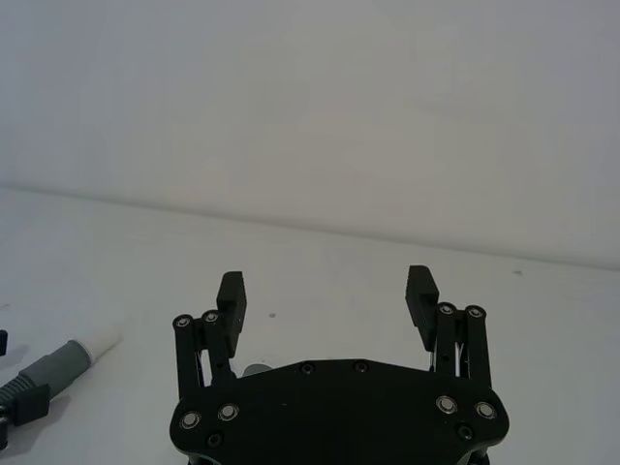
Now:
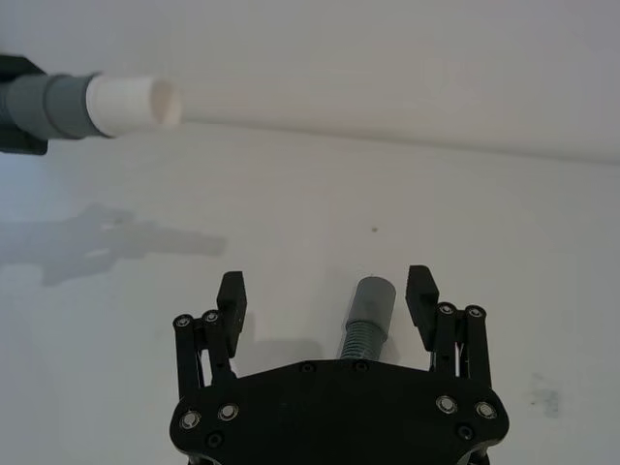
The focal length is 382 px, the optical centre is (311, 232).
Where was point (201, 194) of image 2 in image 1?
[101, 271]
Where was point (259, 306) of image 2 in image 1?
[139, 392]
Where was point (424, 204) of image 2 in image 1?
[321, 287]
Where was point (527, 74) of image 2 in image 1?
[410, 174]
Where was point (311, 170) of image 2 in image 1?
[219, 250]
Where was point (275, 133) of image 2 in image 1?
[190, 213]
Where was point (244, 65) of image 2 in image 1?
[162, 149]
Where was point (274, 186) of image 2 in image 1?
[179, 265]
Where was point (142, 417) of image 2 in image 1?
out of view
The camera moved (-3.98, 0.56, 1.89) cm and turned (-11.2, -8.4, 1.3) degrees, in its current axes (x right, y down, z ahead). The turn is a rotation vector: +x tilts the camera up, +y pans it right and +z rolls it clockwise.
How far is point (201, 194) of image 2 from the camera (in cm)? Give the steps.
Same point in image 1: (101, 271)
Lens distortion: small
With the camera's turn undone = (101, 271) rotated by (11.2, 8.4, -1.3) degrees = (169, 200)
Shift in x = 169 - 201 = -32 px
Pixels from centre = 169 - 311 = -142 px
Depth = (focal length * move right - pixels from centre * move ahead) / shift = (382 * (-3.98) - (-142) * 1.89) / (-32) = (-1520.36 - (-268.38)) / (-32) = -1251.98 / (-32) = 39.1 cm
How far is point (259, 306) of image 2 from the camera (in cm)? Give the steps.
Same point in image 1: (139, 392)
Lens distortion: small
With the camera's turn undone = (139, 392) rotated by (11.2, 8.4, -1.3) degrees = (213, 307)
Shift in x = 213 - 259 = -46 px
Pixels from centre = 213 - 311 = -98 px
Depth = (focal length * move right - pixels from centre * move ahead) / shift = (382 * (-3.98) - (-98) * 1.89) / (-46) = (-1520.36 - (-185.22)) / (-46) = -1335.14 / (-46) = 29.0 cm
